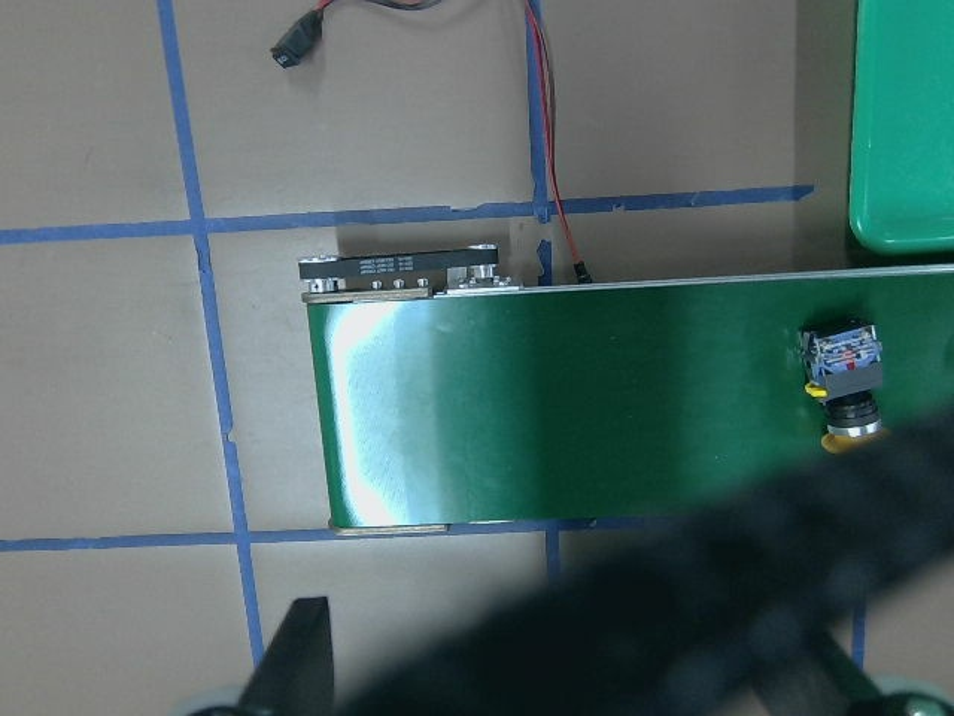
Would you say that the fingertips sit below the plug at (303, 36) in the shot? Yes.
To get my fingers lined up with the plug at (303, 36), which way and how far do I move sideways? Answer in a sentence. Lining my fingers up with the plug at (303, 36) takes a sideways move of 127 millimeters to the left.
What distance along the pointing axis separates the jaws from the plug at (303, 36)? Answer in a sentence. Along where the gripper points, the separation between its tips and the plug at (303, 36) is 305 millimeters.
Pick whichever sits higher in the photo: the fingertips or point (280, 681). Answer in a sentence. The fingertips are higher in the photo.
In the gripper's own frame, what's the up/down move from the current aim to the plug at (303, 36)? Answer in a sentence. In the gripper frame, the plug at (303, 36)'s up/down displacement from the approach line is 230 millimeters up.
